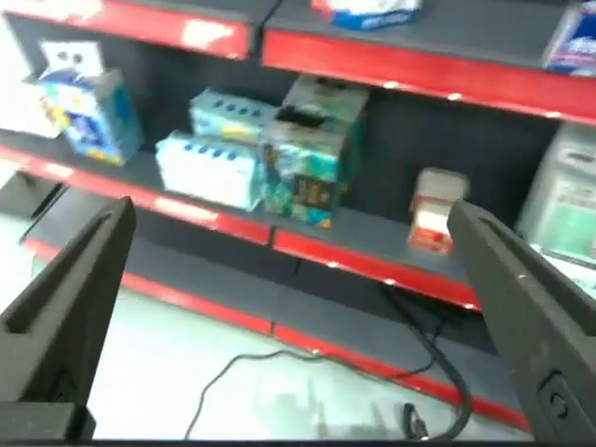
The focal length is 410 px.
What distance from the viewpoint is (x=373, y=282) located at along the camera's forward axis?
1.114 m

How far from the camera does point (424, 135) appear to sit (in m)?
0.812

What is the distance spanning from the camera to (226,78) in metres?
0.872

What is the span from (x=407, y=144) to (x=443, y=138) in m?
0.066

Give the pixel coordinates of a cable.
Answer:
(432, 360)

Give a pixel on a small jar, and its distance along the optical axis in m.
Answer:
(437, 212), 0.722 m

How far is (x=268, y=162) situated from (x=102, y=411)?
86.7 centimetres

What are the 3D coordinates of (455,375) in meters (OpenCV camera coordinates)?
(0.372, 0.363, 1.004)

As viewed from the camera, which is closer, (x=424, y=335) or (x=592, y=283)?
(x=592, y=283)

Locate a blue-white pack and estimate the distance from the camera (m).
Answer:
(215,157), 0.750 m

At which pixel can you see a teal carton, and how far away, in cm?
[309,157], 65.0 cm

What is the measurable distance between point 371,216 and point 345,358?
1.390 ft

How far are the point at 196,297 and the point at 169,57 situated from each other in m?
0.585

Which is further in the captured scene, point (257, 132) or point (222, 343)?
point (222, 343)

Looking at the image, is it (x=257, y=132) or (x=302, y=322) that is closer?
(x=257, y=132)

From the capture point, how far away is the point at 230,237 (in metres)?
1.168

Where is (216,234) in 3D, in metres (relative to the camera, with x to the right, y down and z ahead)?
(-0.238, 0.030, 1.175)

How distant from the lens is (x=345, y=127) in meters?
0.674

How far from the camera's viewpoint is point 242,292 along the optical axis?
3.514 feet

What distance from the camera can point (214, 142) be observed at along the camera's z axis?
2.558 feet

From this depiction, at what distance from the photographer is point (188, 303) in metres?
1.078
